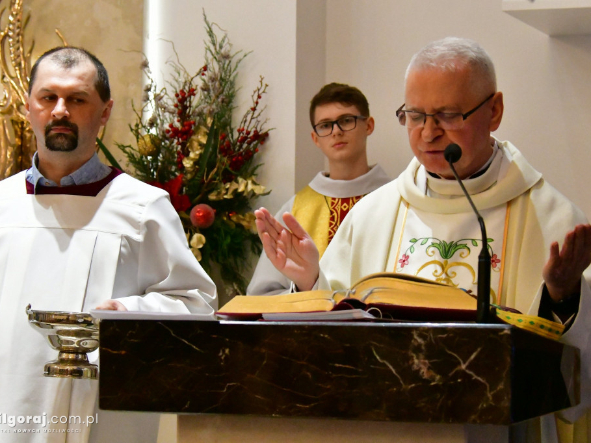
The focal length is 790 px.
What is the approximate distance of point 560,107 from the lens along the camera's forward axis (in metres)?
4.43

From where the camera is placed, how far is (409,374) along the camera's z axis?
137 centimetres

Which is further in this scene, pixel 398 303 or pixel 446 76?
pixel 446 76

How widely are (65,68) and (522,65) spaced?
8.76 ft

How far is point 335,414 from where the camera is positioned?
4.59 ft

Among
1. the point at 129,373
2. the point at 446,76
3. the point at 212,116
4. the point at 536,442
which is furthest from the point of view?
the point at 212,116

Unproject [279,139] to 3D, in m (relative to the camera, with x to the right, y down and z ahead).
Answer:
(-0.09, -0.47, 4.55)

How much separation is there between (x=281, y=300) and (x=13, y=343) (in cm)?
145

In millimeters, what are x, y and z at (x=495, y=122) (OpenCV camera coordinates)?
(663, -328, 2630)

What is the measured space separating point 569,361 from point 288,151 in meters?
2.89

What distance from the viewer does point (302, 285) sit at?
2.28 metres

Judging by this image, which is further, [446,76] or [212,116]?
[212,116]

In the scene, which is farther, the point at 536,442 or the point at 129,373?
the point at 536,442

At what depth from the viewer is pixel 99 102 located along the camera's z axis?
10.1 ft

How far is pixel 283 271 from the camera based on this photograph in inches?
88.1

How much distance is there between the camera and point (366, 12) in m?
4.93

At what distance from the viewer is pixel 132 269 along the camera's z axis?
293cm

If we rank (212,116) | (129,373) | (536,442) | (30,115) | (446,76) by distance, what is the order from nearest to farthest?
(129,373), (536,442), (446,76), (30,115), (212,116)

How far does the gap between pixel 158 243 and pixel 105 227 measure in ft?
0.67

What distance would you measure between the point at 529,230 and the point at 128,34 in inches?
126

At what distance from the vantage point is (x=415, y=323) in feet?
4.52

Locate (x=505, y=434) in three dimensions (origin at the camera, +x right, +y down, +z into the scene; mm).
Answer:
(471, 477, 1781)

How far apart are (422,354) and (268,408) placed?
0.97 feet
